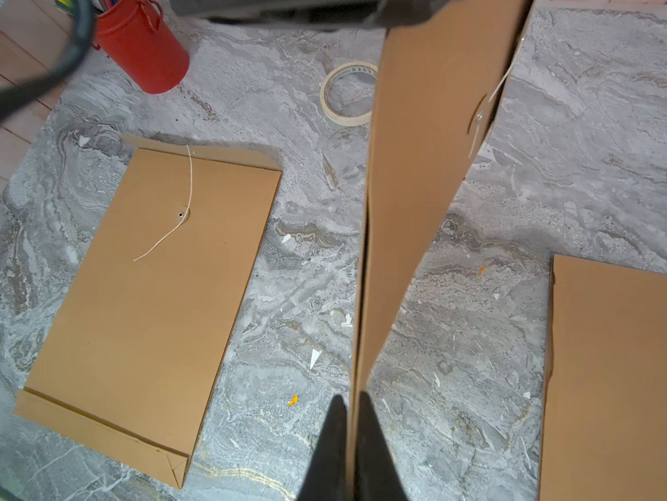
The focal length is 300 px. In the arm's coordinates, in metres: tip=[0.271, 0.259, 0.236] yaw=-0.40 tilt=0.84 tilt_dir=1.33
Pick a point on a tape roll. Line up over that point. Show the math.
Tape roll: at (356, 67)
Going straight down, the gripper lands at: (393, 377)
Error right in the picture: about -0.036 m
Error up in the picture: about 0.378 m
Picture right, in the arm's axes = (cos(yaw), sin(yaw)) = (cos(-0.40), sin(-0.40)) = (0.921, -0.389)
Picture up, in the arm's axes = (-sin(yaw), cos(yaw)) = (0.389, 0.921)
Move = error right * picture right + error up * picture up = -0.036 * (0.921, -0.389) + 0.378 * (0.389, 0.921) = (0.114, 0.362) m
New position = tip + move = (0.271, 0.259) + (0.114, 0.362) = (0.385, 0.621) m
Distance to move = sqrt(0.114^2 + 0.362^2) = 0.380 m
Already lined up (within 0.02 m)? 0.380 >= 0.02, so no
